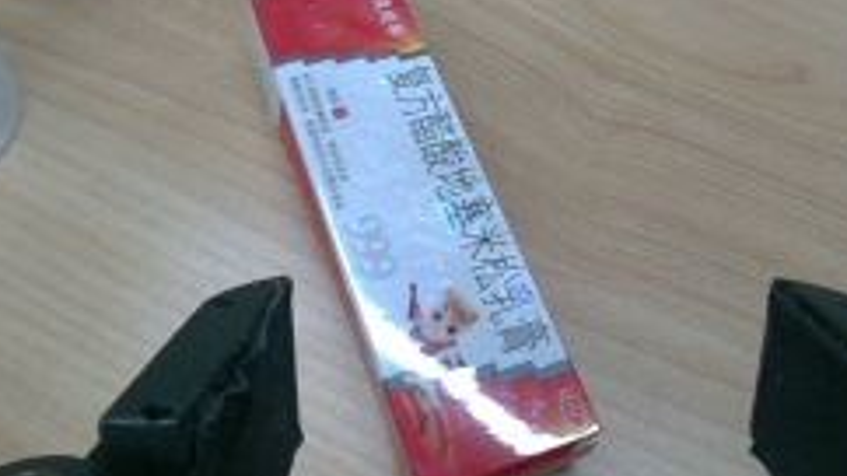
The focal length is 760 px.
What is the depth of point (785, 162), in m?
0.214
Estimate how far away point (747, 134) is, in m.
0.218
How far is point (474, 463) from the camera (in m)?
0.152
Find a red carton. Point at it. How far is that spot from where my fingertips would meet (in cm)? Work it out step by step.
Where the fingertips would meet: pixel (520, 338), depth ≈ 11.2 cm
Red carton: pixel (460, 337), depth ≈ 16.2 cm
Ahead = object depth - fingertip depth = 16.2 - 11.2 = 5.0 cm
Right of the fingertips ≈ -0.9 cm
Down from the fingertips ≈ 0.4 cm
Distance = √(ahead² + right² + down²) = √(5.0² + (-0.9)² + 0.4²) = 5.1 cm
